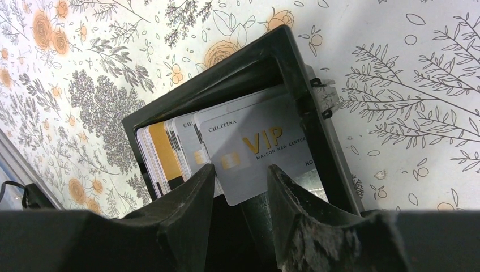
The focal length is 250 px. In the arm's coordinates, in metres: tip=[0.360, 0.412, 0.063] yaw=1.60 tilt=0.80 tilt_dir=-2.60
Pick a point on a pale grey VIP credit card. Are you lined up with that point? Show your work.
Pale grey VIP credit card: pixel (254, 137)
Spot straight below the gripper: (240, 168)
Offset right in the image ≈ 0.006 m
Offset up in the image ≈ 0.019 m
Image right, in the arm's axes = (cos(yaw), sin(yaw)) = (cos(1.60), sin(1.60)) = (-0.029, 1.000)
Image up, in the arm's axes = (-sin(yaw), cos(yaw)) = (-1.000, -0.029)
Move = offset right × image right + offset up × image up = 0.006 × (-0.029, 1.000) + 0.019 × (-1.000, -0.029) = (-0.019, 0.005) m
New position = tip + move = (0.360, 0.412) + (-0.019, 0.005) = (0.341, 0.417) m
Distance to move = √((-0.019)² + 0.005²) = 0.01965 m
Lined up (within 0.02 m)? 0.01965 < 0.02, so yes
